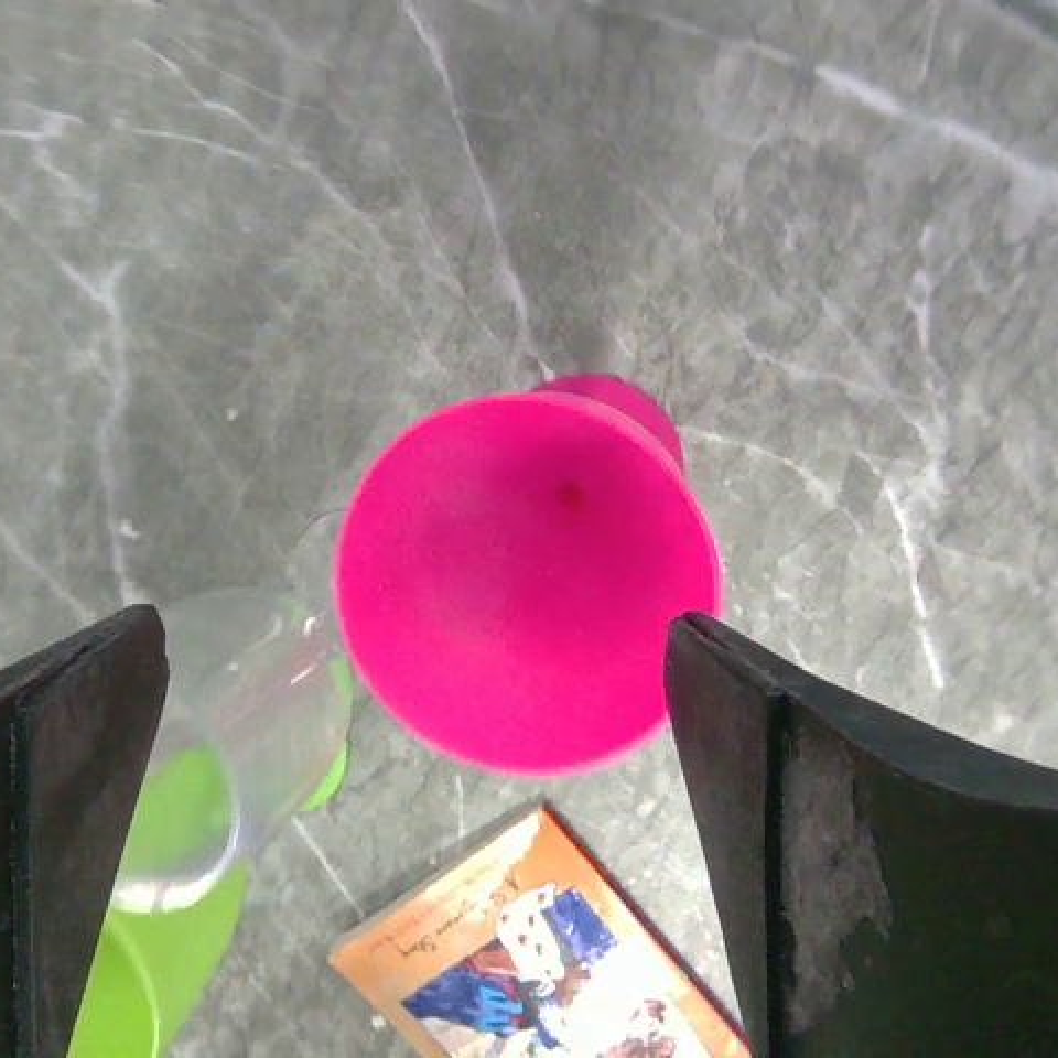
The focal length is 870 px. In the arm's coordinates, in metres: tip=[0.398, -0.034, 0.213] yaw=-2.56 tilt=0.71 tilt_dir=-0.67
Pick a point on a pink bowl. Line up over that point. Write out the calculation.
Pink bowl: pixel (527, 545)
Going straight down, the gripper lands at: (544, 494)
Offset right in the picture ≈ -0.003 m
Offset up in the picture ≈ -0.014 m
Picture right, in the arm's axes = (cos(yaw), sin(yaw)) = (cos(-2.56), sin(-2.56)) = (-0.836, -0.549)
Picture up, in the arm's axes = (-sin(yaw), cos(yaw)) = (0.549, -0.836)
Move = offset right × picture right + offset up × picture up = -0.003 × (-0.836, -0.549) + (-0.014) × (0.549, -0.836) = (-0.005, 0.013) m
Goal = tip + move = (0.398, -0.034) + (-0.005, 0.013) = (0.393, -0.021) m
Length of the move = √((-0.005)² + 0.013²) = 0.014 m
Lined up before the move (within 0.02 m)? 0.014 < 0.02, so yes
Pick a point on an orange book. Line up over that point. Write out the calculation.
Orange book: pixel (516, 957)
Going straight down, the gripper lands at: (544, 494)
Offset right in the picture ≈ -0.016 m
Offset up in the picture ≈ -0.223 m
Picture right, in the arm's axes = (cos(yaw), sin(yaw)) = (cos(-2.56), sin(-2.56)) = (-0.836, -0.549)
Picture up, in the arm's axes = (-sin(yaw), cos(yaw)) = (0.549, -0.836)
Move = offset right × picture right + offset up × picture up = -0.016 × (-0.836, -0.549) + (-0.223) × (0.549, -0.836) = (-0.109, 0.195) m
Goal = tip + move = (0.398, -0.034) + (-0.109, 0.195) = (0.289, 0.161) m
Length of the move = √((-0.109)² + 0.195²) = 0.223 m
Lined up before the move (within 0.02 m)? 0.223 ≥ 0.02, so no
